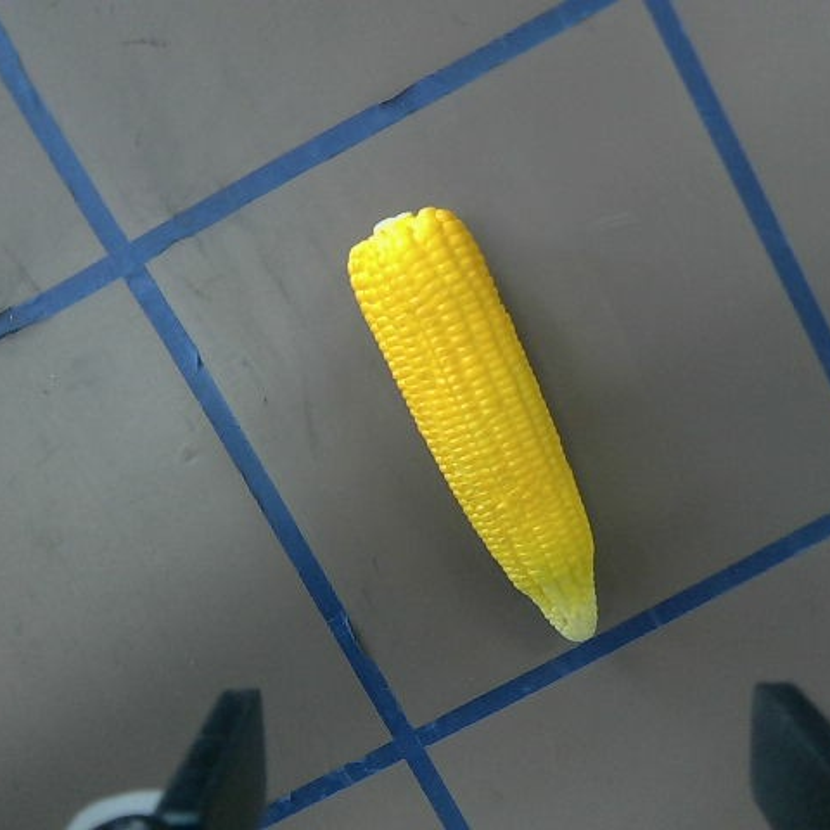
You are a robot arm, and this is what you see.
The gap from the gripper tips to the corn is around one hundred forty-seven millimetres.
